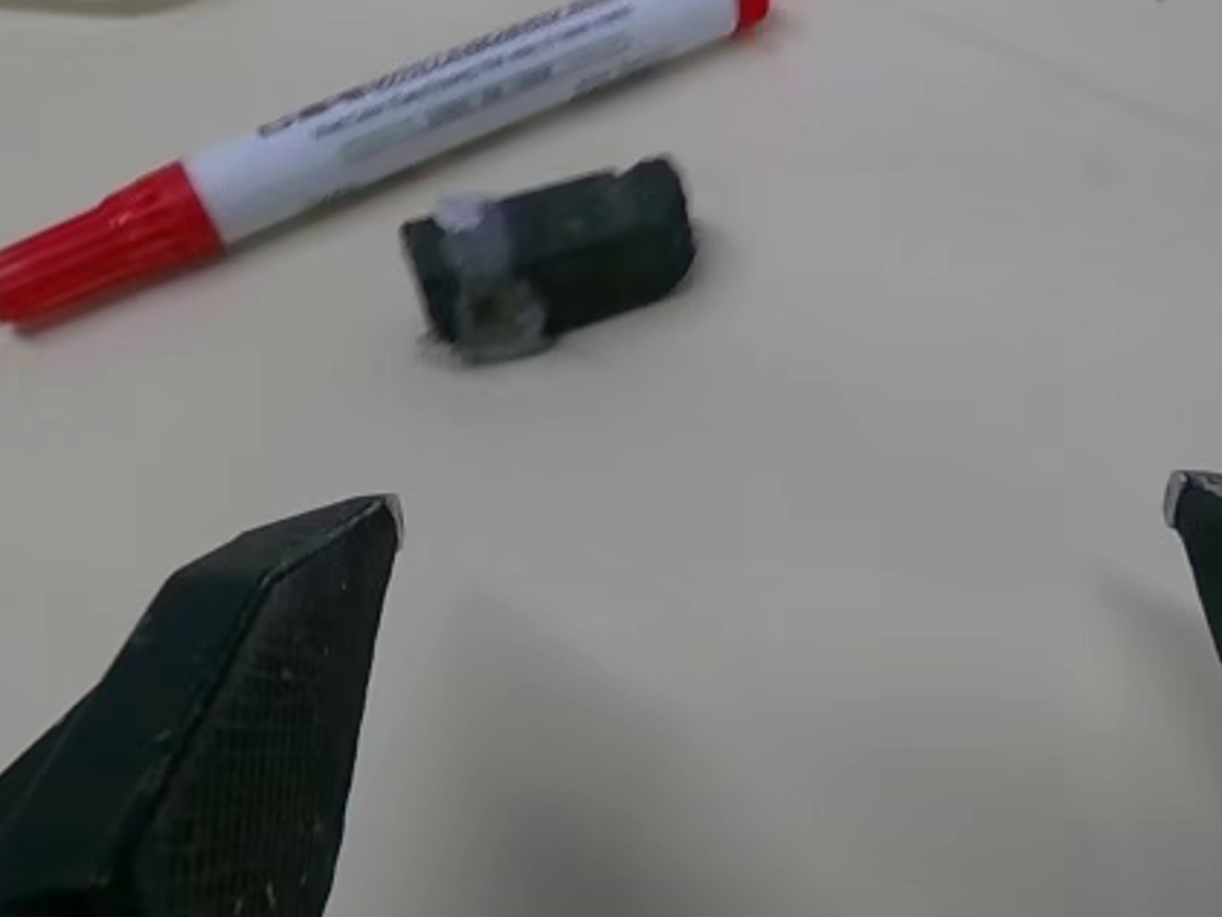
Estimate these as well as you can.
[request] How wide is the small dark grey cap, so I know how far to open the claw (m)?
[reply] roughly 0.019 m
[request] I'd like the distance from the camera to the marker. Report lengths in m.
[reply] roughly 0.162 m
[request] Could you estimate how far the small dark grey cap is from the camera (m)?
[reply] roughly 0.145 m
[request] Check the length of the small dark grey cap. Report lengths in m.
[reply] roughly 0.036 m
